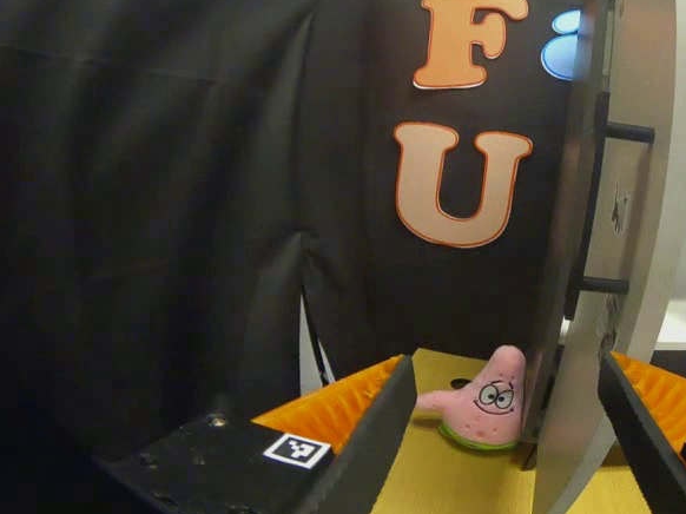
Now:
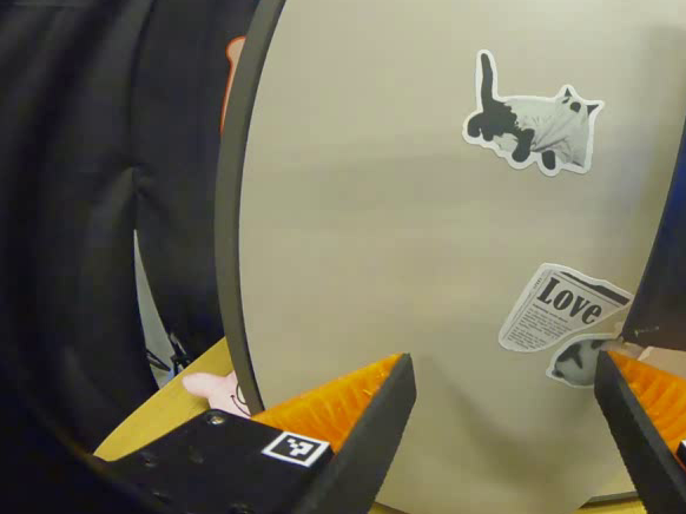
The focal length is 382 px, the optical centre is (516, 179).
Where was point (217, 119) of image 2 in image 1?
[388, 189]
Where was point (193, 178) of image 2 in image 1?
[363, 238]
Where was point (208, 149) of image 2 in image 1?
[379, 213]
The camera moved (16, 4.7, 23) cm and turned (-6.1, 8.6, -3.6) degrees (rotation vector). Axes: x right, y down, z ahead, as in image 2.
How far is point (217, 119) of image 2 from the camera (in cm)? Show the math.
Same point in image 1: (388, 189)
Lens distortion: too large to triangulate
Depth ~ 55.8 cm
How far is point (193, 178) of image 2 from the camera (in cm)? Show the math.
Same point in image 1: (363, 238)
Lens distortion: too large to triangulate
Depth ~ 56.7 cm
